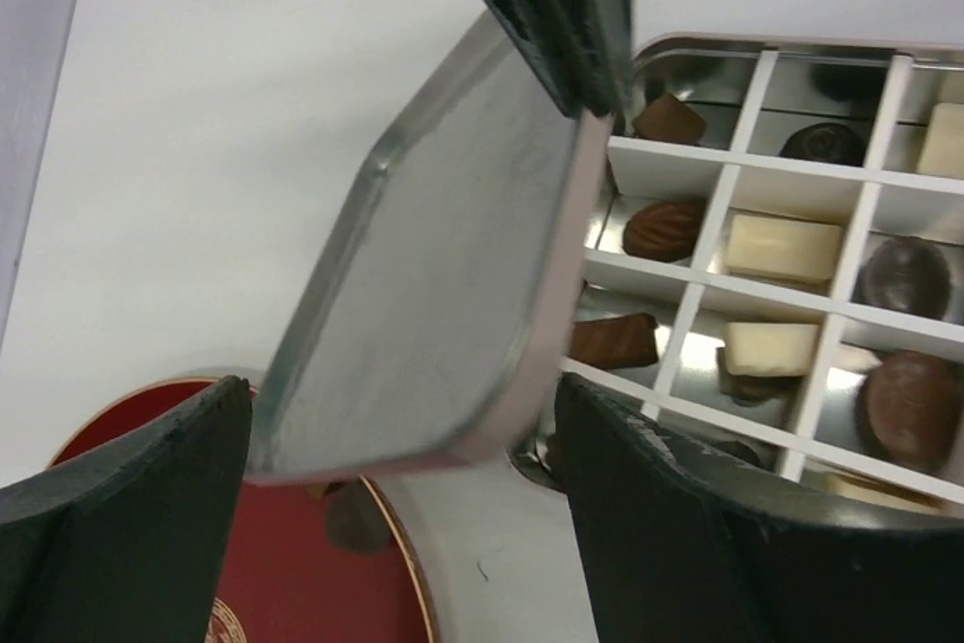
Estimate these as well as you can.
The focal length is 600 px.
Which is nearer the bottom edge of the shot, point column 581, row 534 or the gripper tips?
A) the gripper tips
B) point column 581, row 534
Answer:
B) point column 581, row 534
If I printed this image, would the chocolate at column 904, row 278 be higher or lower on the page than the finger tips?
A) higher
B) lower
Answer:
A) higher
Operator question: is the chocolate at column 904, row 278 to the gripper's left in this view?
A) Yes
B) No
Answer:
B) No
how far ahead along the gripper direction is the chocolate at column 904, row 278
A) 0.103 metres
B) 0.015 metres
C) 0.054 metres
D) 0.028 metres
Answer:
C) 0.054 metres
